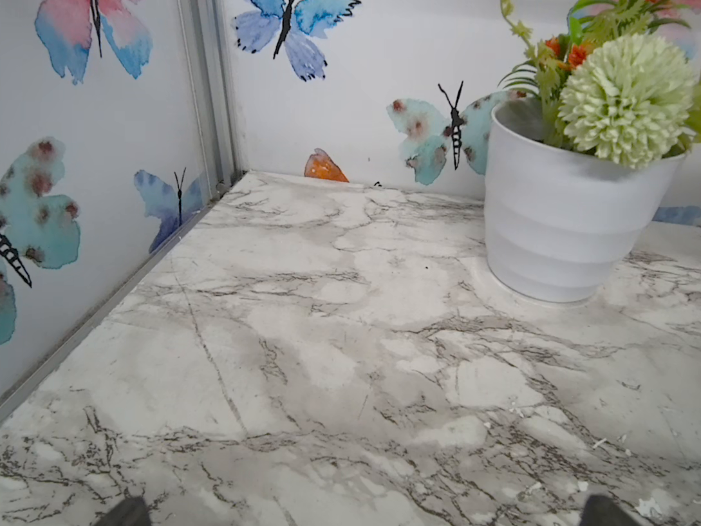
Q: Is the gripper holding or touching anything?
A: No, the gripper doesn't appear to be holding or touching anything.
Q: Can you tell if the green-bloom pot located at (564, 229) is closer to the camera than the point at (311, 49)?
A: yes
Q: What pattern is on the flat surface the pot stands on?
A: Marble-like grey and brown veins
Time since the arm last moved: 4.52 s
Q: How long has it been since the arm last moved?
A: It has been 4.52 s since the arm last moved.
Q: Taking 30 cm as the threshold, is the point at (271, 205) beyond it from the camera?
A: yes
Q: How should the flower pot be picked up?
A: Grip the pot gently by its sides and keep it upright, without squeezing the flowers or leaves.
